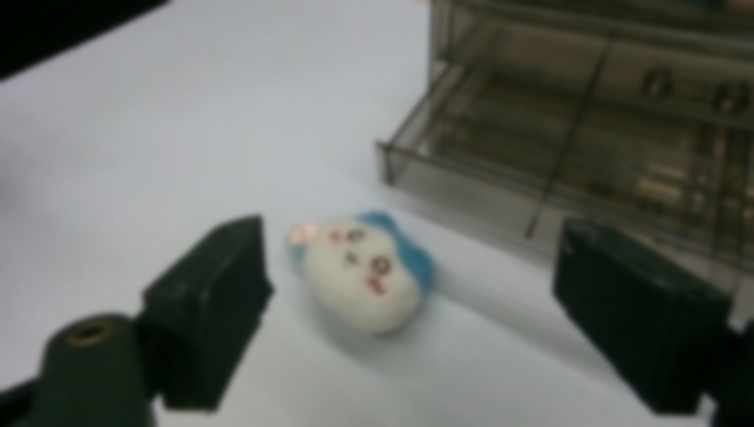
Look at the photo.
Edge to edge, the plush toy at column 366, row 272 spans 62 millimeters.
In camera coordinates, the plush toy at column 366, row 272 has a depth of 171 millimeters.
